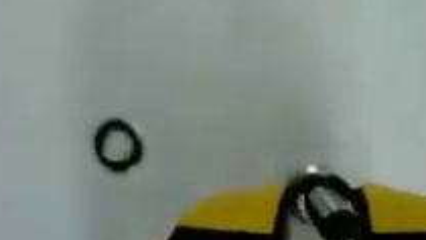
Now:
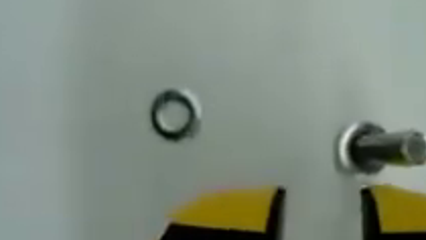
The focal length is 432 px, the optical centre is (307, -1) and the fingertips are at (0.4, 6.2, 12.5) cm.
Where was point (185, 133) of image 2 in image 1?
[131, 163]
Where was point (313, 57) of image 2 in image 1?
[270, 79]
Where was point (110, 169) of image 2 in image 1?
[58, 197]
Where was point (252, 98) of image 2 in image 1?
[201, 125]
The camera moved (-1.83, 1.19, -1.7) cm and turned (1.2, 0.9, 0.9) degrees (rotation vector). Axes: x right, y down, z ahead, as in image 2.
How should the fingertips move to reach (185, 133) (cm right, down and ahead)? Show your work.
Match in image 1: (131, 163)
Lens distortion: too large to triangulate
Estimated depth ≈ 14.8 cm
Right of the camera ≈ -4.5 cm
Down from the camera ≈ 4.9 cm
Offset = (right, down, depth) - fingertips = (-4.5, 4.9, 14.8) - (0.4, 6.2, 12.5) = (-4.9, -1.3, 2.3) cm
Between the fingers? no
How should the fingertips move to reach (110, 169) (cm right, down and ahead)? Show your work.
Match in image 1: (58, 197)
Lens distortion: too large to triangulate
Estimated depth ≈ 14.0 cm
Right of the camera ≈ -7.4 cm
Down from the camera ≈ 6.3 cm
Offset = (right, down, depth) - fingertips = (-7.4, 6.3, 14.0) - (0.4, 6.2, 12.5) = (-7.8, 0.1, 1.5) cm
Between the fingers? no
